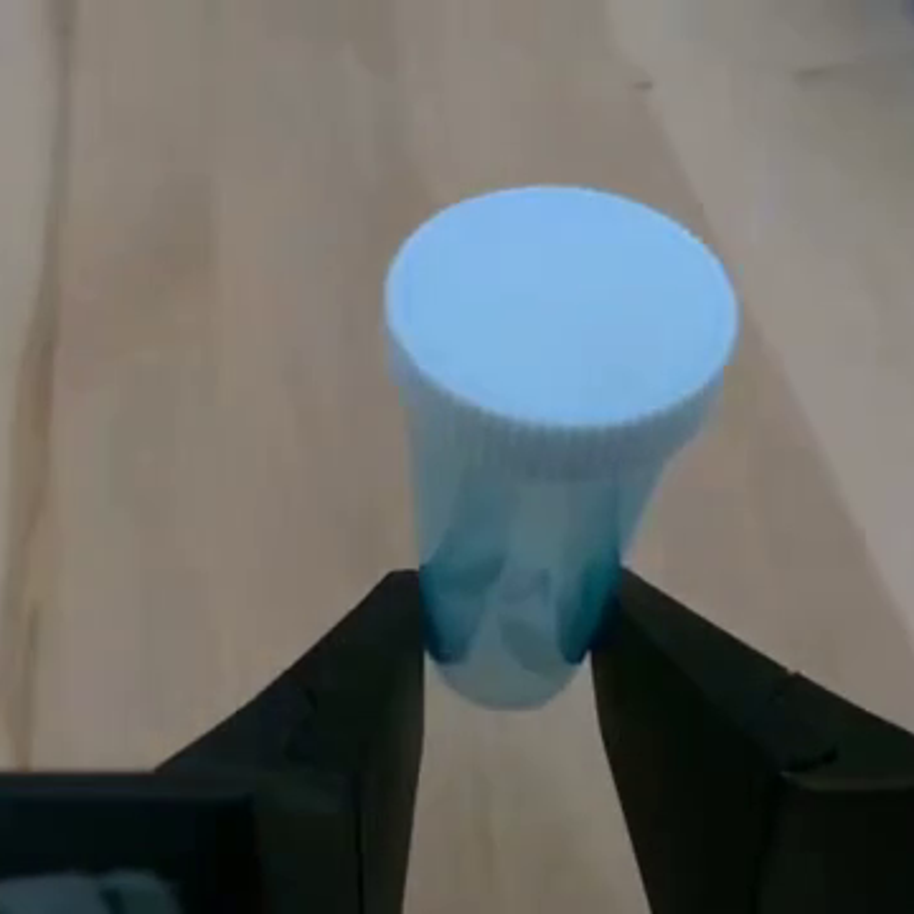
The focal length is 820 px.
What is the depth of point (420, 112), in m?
0.264
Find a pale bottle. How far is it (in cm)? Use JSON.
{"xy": [552, 410], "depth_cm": 5.6}
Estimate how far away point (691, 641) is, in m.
0.082
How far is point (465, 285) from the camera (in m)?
0.062
